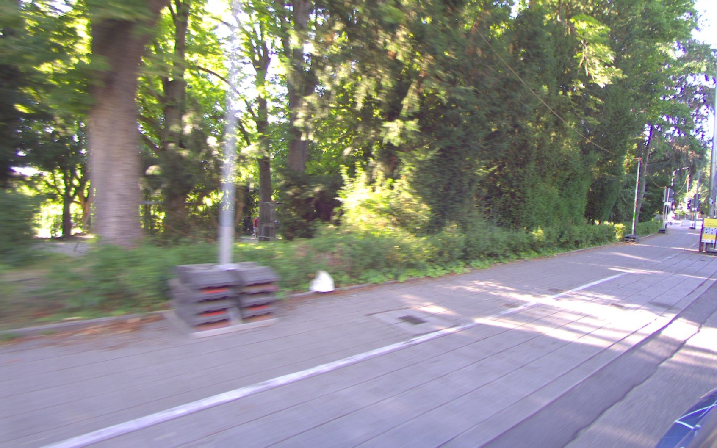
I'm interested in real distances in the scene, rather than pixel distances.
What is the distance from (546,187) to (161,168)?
34.3 feet

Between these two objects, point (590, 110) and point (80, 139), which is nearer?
point (590, 110)

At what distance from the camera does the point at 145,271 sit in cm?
438

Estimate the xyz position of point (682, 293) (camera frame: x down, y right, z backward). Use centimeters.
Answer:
(115, 560, -739)

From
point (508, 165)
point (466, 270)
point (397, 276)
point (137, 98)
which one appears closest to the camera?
point (137, 98)

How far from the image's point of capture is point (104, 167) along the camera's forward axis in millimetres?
5689

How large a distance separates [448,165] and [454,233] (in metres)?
1.44

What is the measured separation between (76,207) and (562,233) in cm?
4251

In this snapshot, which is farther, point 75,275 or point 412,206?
point 412,206

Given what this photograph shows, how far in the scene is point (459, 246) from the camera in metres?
9.63

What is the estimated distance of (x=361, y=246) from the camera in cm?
708

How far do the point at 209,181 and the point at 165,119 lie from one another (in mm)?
1742

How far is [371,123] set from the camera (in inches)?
364

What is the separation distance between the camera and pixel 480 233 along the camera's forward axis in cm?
1017

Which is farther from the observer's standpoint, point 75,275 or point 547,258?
point 547,258

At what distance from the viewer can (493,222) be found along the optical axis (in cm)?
1054

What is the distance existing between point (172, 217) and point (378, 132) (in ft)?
18.4

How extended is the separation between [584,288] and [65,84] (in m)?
8.45

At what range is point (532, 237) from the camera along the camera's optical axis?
35.9 ft

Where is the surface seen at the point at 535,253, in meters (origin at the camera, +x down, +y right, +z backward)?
(0.73, 4.62, -11.11)

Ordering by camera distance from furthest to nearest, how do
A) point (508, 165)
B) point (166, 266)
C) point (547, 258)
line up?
point (508, 165), point (547, 258), point (166, 266)

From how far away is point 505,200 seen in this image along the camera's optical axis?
12296mm

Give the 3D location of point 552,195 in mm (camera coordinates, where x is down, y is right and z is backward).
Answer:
(-826, 5861, -12780)
